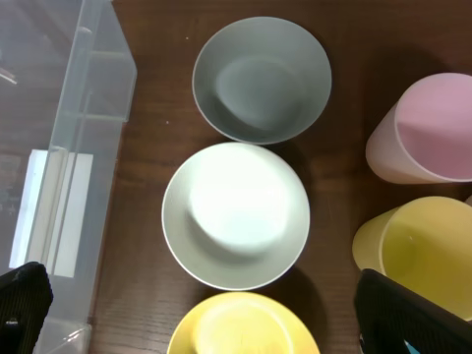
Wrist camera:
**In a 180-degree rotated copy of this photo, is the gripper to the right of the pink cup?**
yes

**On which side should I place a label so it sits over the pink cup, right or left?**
right

